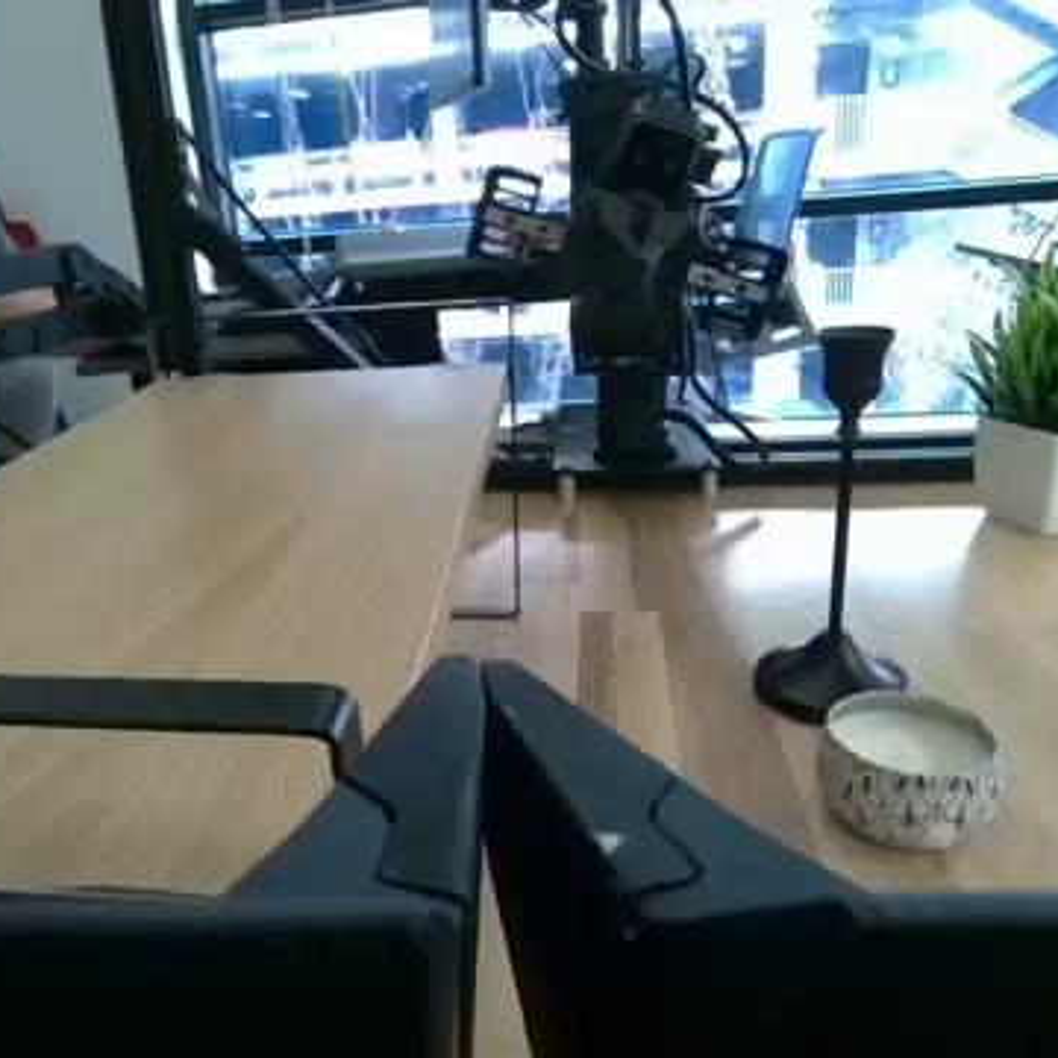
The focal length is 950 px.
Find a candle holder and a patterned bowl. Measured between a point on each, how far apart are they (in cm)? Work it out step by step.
Candle holder: pixel (824, 671), depth ≈ 43.5 cm
Patterned bowl: pixel (906, 750), depth ≈ 36.6 cm
Offset across the image ≈ 2.0 cm
Depth offset = 43.5 - 36.6 = 6.9 cm
Straight-line distance = √(offset across the image² + depth offset²) = √(2.0² + 6.9²) = 7.2 cm
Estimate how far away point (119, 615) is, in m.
0.252
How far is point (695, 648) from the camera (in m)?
0.492
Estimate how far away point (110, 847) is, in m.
0.153
